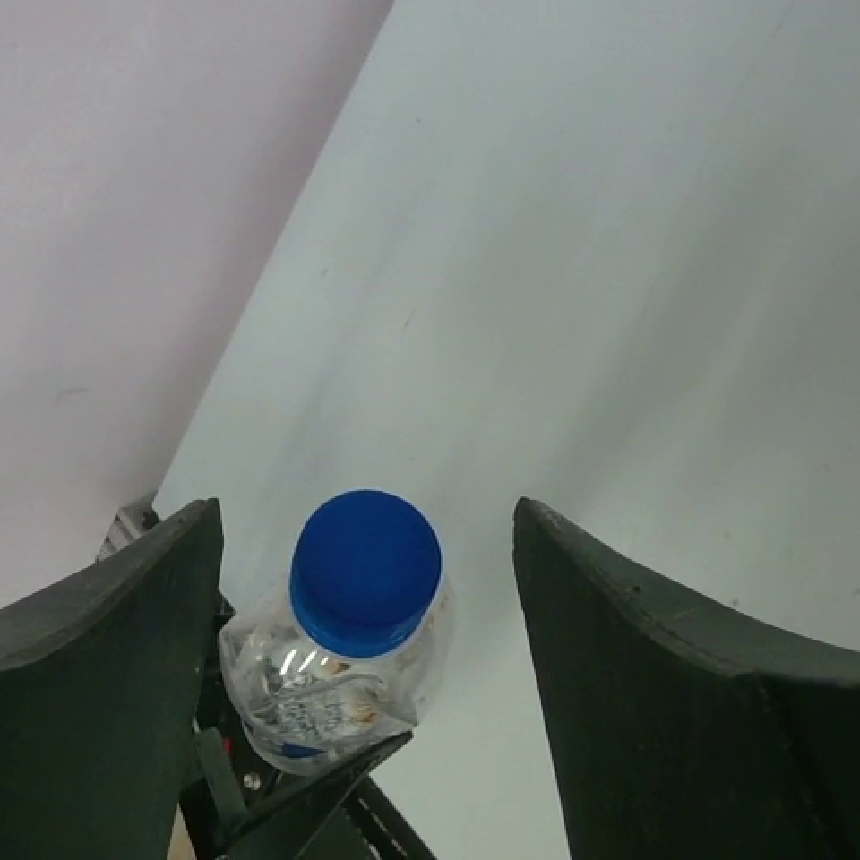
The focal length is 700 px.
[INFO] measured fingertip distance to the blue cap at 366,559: 1.3 centimetres.
